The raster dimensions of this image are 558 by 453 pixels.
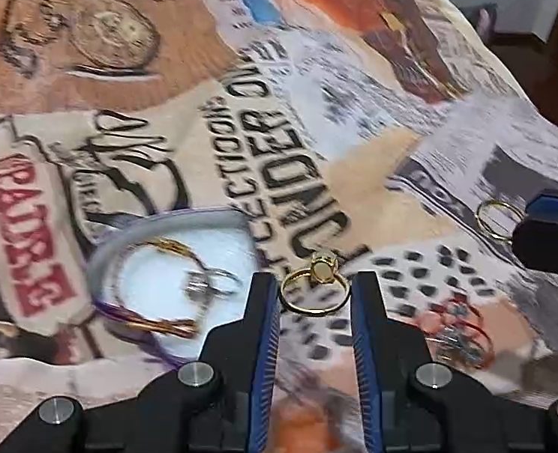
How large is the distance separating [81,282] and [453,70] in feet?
1.706

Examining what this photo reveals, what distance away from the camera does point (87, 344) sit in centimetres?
24.5

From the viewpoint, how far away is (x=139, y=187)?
304 mm

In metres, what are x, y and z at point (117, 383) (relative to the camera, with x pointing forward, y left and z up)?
(0.229, 0.088, -0.086)

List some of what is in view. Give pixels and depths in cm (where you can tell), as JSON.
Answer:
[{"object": "thin gold hoop", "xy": [492, 213]}, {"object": "pale stone", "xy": [319, 268], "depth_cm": 26.9}, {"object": "printed blanket", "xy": [391, 154], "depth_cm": 31.1}, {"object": "heart-shaped purple box", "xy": [136, 239], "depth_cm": 25.5}]

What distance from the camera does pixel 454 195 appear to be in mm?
297

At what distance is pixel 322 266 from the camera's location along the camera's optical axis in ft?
0.882

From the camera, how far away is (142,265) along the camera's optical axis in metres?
0.250

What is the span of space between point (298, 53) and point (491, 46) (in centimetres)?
187.4

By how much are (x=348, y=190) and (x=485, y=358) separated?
0.148 m

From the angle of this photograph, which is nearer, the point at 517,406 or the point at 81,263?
the point at 517,406

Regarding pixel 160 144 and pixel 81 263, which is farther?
pixel 160 144

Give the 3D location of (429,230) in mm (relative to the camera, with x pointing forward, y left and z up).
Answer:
(264, -89, -3)

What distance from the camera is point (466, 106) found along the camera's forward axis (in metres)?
0.416

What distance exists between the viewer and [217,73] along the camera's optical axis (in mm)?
516

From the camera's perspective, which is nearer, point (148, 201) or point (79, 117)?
point (148, 201)

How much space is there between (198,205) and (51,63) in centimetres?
29.9

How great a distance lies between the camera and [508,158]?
35.8 cm
